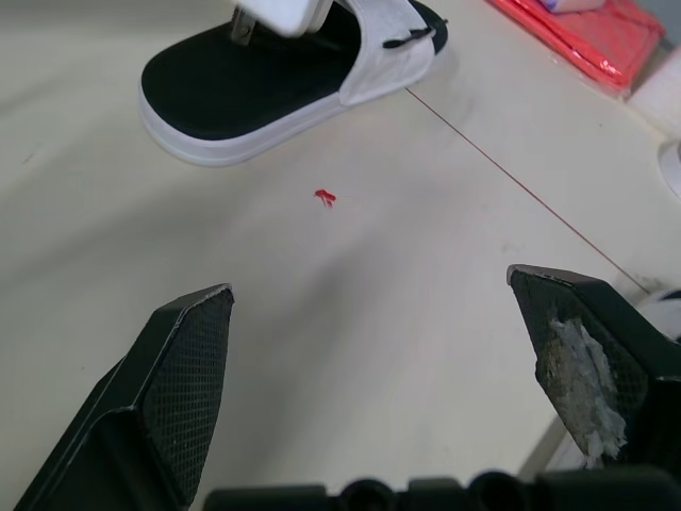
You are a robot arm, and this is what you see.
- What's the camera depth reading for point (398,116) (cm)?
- 30.5cm
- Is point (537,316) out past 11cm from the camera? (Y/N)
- N
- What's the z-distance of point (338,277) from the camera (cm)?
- 23.1cm
